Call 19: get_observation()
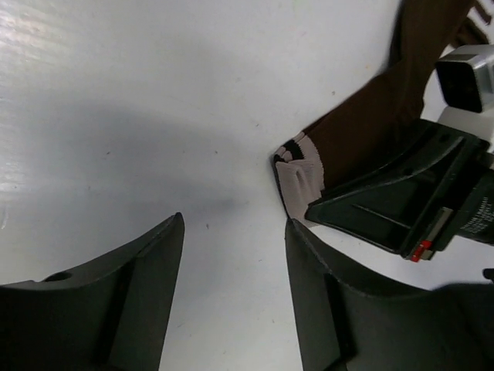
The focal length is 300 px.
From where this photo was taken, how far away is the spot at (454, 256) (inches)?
About 19 inches.
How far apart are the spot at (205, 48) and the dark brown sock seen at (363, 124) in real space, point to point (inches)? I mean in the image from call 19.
About 6 inches.
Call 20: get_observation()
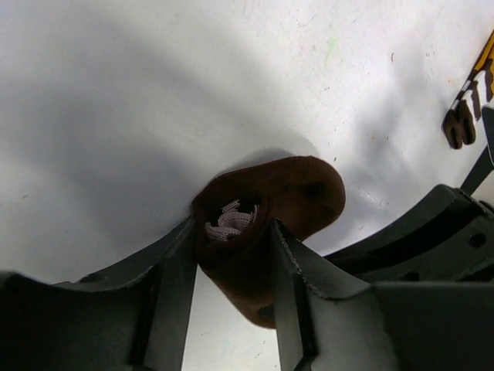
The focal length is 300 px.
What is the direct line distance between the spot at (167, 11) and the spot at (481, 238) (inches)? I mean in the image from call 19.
About 11 inches.
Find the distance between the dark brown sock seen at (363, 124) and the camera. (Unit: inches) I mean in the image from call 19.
About 10 inches.
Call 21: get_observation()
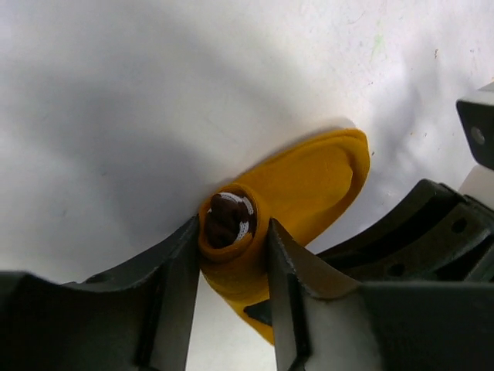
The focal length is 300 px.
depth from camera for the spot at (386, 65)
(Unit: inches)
About 7 inches.
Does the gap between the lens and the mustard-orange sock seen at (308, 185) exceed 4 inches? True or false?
True.
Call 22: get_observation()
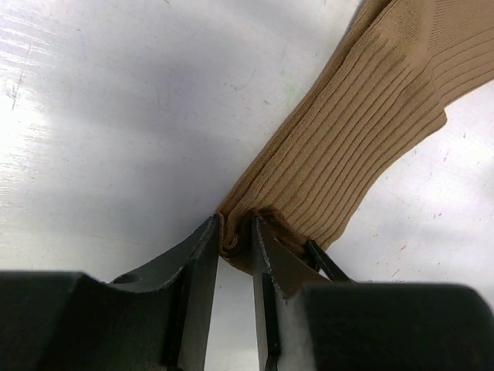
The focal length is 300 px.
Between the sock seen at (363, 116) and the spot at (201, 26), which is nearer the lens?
The spot at (201, 26).
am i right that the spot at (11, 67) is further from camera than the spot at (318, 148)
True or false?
False.
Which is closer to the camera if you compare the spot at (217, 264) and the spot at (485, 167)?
The spot at (217, 264).
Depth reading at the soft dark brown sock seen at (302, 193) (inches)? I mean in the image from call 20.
About 6 inches.
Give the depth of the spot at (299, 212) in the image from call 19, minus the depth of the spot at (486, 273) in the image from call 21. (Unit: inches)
4 inches.
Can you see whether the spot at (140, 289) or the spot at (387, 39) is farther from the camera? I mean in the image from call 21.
The spot at (387, 39).
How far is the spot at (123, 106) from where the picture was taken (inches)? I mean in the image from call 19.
About 6 inches.
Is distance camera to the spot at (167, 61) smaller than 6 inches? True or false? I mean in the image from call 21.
True.
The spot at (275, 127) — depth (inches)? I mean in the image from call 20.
About 6 inches.
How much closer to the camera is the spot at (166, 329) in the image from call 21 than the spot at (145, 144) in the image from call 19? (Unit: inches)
4 inches.
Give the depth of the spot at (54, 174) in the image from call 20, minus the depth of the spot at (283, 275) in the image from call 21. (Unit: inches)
1 inch.
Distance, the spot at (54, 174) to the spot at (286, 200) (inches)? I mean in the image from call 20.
About 4 inches.
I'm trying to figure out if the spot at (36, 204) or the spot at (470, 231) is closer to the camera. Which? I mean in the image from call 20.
The spot at (36, 204).
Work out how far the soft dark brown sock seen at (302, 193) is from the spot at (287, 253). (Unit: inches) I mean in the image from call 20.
About 3 inches.
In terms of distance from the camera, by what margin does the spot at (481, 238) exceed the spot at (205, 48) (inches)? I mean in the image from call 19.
About 3 inches.
